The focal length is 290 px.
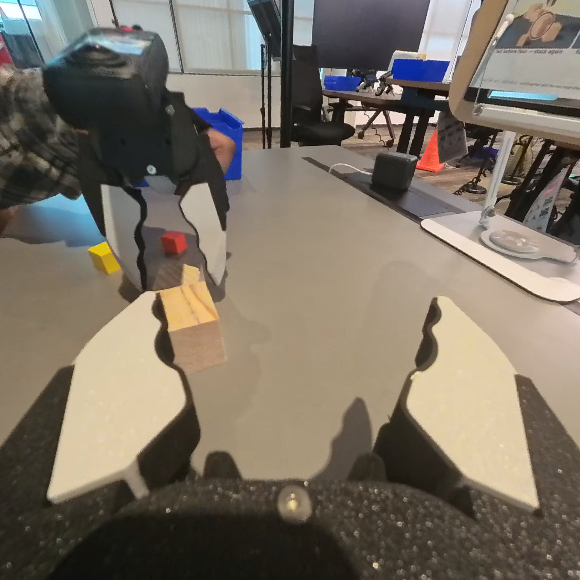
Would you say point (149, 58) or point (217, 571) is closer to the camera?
point (217, 571)

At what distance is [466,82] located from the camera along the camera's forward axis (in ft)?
1.302

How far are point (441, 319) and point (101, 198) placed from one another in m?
0.248

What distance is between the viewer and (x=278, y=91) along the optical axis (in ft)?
15.806

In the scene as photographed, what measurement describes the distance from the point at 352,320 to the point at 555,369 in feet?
0.583

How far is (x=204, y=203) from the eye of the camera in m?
0.244

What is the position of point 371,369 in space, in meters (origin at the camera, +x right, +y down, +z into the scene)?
(0.069, 0.068, 0.236)

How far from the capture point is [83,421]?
6.5 cm

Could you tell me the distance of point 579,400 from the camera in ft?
0.705

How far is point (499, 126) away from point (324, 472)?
0.438 m

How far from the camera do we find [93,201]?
22.7 centimetres

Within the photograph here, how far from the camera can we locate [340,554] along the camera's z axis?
41 millimetres

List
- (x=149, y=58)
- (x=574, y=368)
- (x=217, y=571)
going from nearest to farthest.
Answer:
(x=217, y=571), (x=149, y=58), (x=574, y=368)

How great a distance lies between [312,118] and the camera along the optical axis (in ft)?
8.903

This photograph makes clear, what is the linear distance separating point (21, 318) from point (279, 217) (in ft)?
1.121

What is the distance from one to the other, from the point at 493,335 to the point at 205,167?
11.84 inches

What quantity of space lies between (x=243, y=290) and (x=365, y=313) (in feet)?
0.436

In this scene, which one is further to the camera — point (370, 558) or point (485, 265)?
point (485, 265)

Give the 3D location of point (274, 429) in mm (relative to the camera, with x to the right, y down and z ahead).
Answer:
(-10, 97, 193)

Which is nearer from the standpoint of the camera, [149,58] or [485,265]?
[149,58]

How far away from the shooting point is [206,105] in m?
4.638

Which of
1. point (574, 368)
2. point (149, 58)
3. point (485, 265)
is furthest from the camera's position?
point (485, 265)

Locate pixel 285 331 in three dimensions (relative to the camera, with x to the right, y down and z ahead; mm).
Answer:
(-3, 41, 268)
